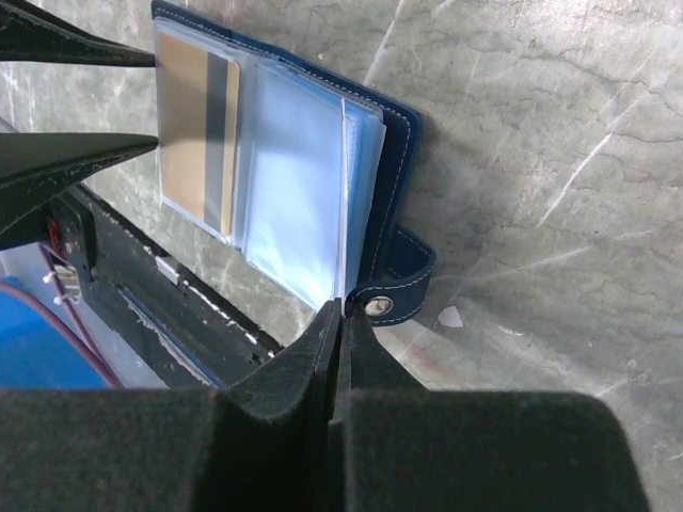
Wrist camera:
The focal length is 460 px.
The camera is separated from the point at <544, 255> by 13.6 cm.
Of the point at <666, 373> and the point at <414, 324>, the camera is farther from the point at <414, 324>.
The image puts the point at <101, 26> at a depth of 28.6 cm.
Relative to the camera, the point at <86, 163> sits at a depth of 21.0 cm.
